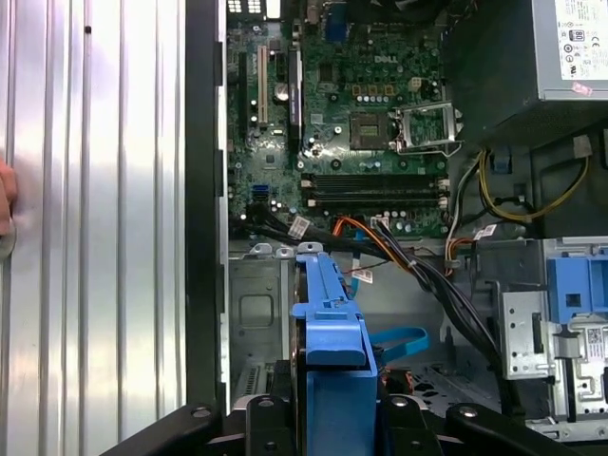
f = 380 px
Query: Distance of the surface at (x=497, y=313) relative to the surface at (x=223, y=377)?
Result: about 20.2 centimetres
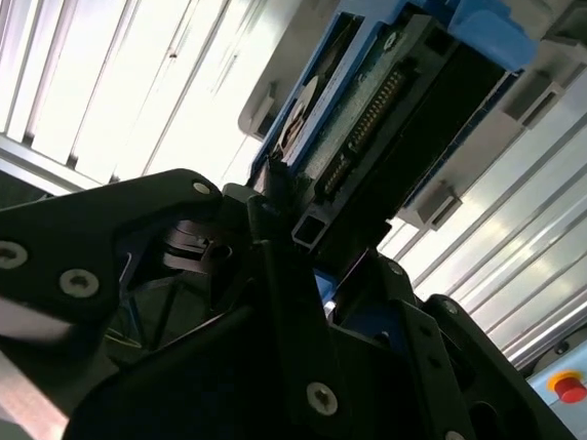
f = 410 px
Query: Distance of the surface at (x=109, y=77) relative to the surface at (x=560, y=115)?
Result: about 37.8 centimetres
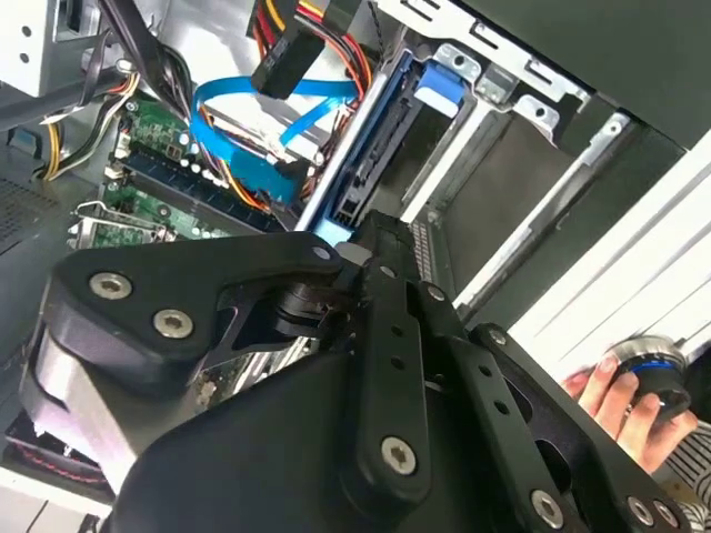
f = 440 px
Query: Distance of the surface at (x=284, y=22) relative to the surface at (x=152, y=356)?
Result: about 11.7 centimetres
